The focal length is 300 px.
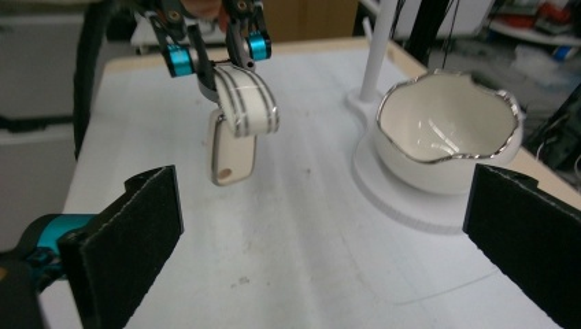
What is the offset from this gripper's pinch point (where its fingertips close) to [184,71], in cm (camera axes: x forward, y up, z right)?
(5.9, 6.0, -7.0)

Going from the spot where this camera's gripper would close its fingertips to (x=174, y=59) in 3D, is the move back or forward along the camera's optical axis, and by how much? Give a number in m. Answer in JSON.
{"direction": "forward", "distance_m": 0.055}

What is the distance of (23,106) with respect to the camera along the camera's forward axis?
119.3cm

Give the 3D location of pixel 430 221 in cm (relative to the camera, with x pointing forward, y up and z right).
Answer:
(29.1, -5.6, 13.8)

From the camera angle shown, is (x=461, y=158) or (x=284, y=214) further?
(x=284, y=214)

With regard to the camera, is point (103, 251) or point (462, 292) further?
point (462, 292)

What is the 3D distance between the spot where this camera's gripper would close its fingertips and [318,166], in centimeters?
24.8

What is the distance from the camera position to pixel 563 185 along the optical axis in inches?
14.83

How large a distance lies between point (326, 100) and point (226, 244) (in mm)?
280

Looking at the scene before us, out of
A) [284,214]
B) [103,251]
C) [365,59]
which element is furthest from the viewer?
[365,59]

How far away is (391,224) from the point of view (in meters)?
0.303

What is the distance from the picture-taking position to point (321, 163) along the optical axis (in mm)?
363

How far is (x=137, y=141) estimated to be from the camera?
1.238 ft

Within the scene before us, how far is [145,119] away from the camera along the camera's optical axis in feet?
1.346

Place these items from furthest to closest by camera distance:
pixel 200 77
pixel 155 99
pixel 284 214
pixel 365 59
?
pixel 365 59 > pixel 155 99 > pixel 284 214 > pixel 200 77

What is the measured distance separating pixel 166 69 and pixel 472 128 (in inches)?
18.64

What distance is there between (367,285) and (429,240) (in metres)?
0.084

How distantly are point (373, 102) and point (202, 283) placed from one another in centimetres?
33.8

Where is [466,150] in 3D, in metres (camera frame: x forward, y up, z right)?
(0.313, 0.015, 0.187)

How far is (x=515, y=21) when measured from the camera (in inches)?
92.23

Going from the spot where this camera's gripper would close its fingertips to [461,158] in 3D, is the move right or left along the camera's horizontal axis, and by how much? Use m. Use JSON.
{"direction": "right", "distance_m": 0.134}

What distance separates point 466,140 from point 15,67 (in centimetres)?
190.4

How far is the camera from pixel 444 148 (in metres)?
0.341

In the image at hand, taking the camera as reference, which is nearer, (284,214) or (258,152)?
(284,214)

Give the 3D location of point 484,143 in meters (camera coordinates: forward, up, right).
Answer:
(0.288, 0.020, 0.189)

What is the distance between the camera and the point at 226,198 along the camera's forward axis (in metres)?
0.318

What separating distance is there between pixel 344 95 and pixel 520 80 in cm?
224.3
